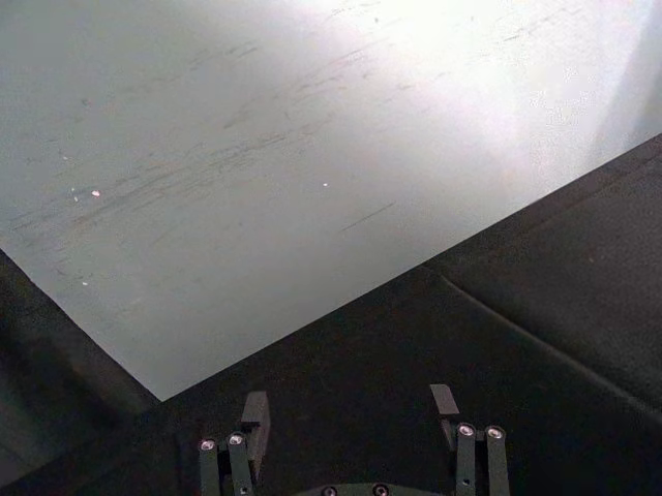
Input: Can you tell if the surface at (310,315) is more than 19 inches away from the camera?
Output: yes
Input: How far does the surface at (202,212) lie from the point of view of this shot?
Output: About 25.5 inches from the camera.
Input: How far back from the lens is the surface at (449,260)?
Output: 17.0 inches or so.
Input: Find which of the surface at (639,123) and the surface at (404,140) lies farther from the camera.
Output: The surface at (639,123) is further away.
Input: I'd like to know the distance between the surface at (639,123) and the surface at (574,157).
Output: About 7.3 inches apart.
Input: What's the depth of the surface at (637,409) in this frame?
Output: Roughly 9.4 inches from the viewpoint.
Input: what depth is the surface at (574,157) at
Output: About 34.2 inches.
